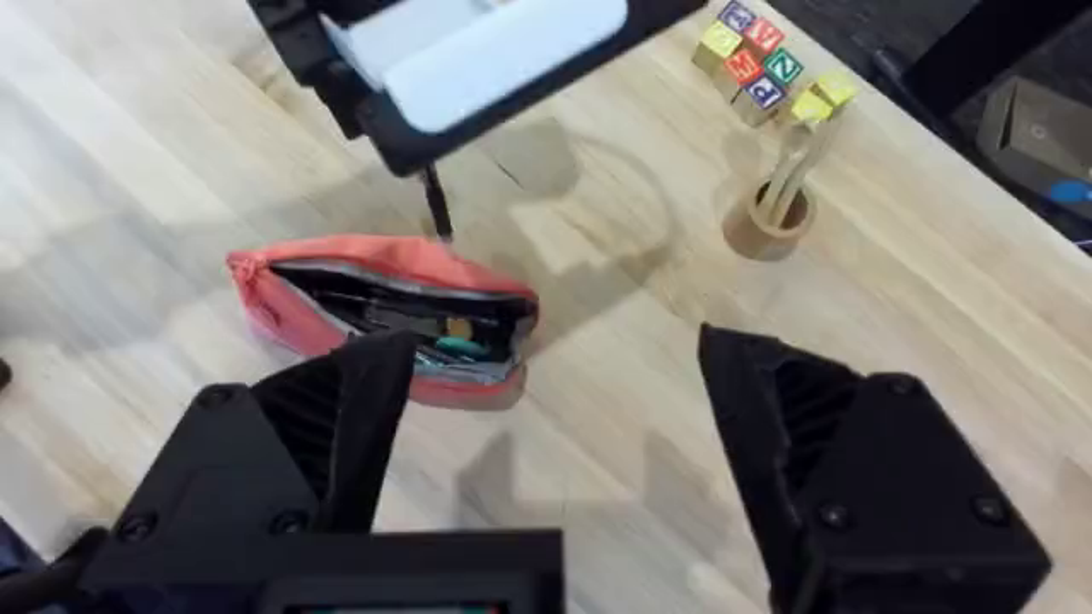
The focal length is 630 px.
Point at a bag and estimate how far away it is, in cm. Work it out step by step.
Position in the image: (331, 289)
Endpoints: (252, 251), (522, 361)
Apparent size = √((522 − 252)² + (361 − 251)²) = 292 px
Actual size ≈ 20.3 cm
Depth = focal length × actual size ÷ apparent size = 630 × 20.3 ÷ 292 = 43.8 cm
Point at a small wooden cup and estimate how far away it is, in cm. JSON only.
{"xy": [763, 241], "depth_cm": 51.4}
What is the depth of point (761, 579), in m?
0.487
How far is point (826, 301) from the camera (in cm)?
55.0
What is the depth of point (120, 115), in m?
0.529
